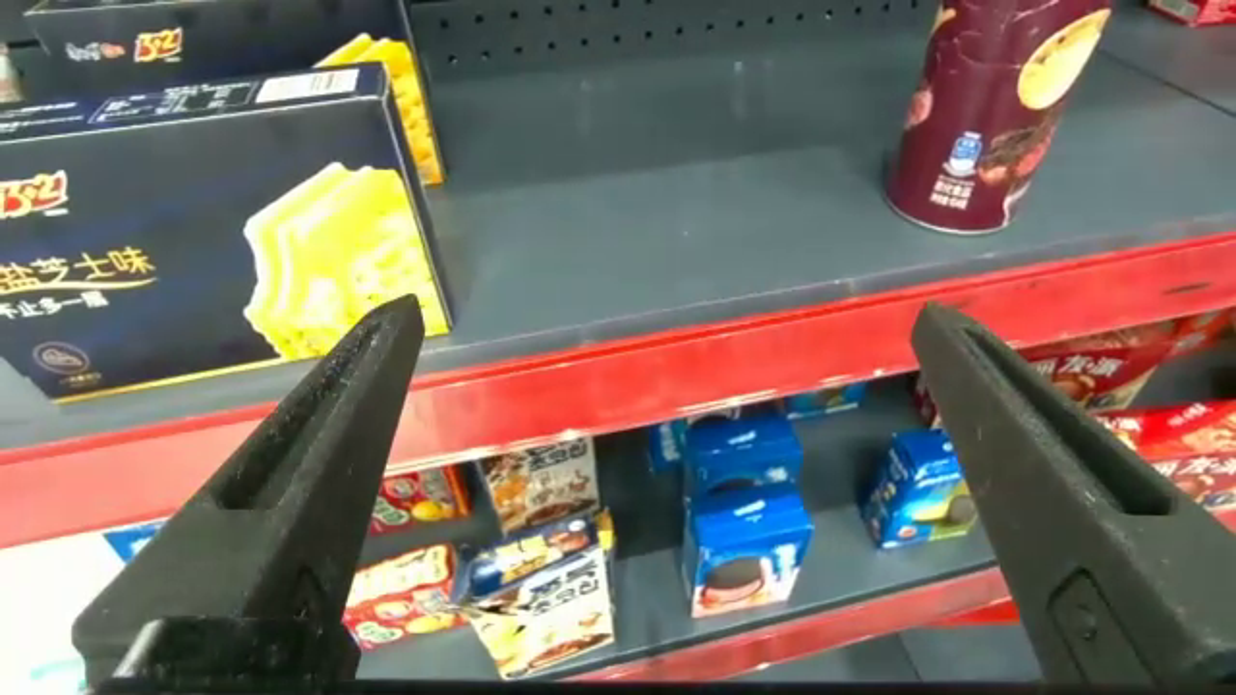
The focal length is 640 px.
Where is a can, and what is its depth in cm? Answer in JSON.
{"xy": [1011, 47], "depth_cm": 26.1}
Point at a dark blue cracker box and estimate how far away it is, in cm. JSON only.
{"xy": [920, 504], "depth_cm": 59.6}
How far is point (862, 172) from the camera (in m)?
0.363
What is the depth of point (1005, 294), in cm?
31.3
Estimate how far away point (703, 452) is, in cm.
56.7
